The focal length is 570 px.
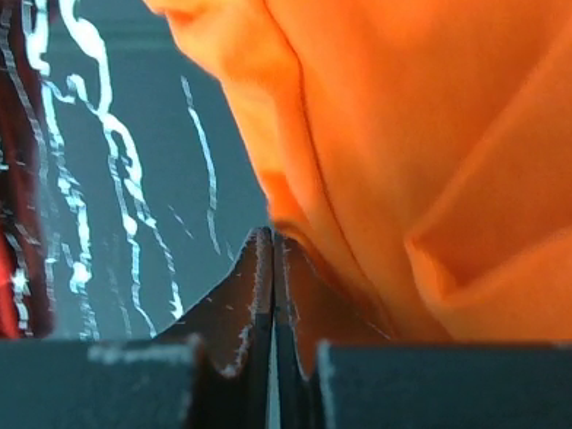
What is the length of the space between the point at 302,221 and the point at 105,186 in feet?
0.37

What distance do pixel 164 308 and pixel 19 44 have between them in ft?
0.45

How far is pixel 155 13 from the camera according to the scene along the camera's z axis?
172 mm

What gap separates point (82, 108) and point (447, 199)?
0.16 meters

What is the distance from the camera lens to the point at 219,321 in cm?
8.9

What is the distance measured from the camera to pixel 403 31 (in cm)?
10.6

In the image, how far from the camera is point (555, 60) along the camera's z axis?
9.2 centimetres

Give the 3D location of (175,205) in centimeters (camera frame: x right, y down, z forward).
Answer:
(-3.6, -0.3, 18.8)

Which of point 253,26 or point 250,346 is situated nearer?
point 250,346

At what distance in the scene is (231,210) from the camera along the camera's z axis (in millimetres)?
167

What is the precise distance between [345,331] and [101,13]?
15.8cm

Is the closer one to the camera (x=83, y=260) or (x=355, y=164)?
(x=355, y=164)

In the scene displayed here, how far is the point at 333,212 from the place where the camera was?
12.6 cm

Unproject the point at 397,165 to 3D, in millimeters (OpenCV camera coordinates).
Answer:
(22, -10, 112)

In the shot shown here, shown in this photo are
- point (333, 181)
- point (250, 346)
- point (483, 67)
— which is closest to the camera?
point (250, 346)

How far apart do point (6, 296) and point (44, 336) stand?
0.129ft

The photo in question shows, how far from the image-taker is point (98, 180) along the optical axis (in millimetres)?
222

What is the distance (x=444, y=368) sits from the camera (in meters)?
0.03

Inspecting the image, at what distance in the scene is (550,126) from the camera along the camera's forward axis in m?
0.10

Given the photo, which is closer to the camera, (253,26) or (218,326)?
(218,326)

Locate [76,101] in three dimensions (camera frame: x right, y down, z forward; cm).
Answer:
(-8.2, -4.4, 22.0)

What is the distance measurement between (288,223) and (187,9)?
0.06m

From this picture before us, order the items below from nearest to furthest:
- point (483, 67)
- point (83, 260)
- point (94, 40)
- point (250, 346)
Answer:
point (250, 346), point (483, 67), point (94, 40), point (83, 260)
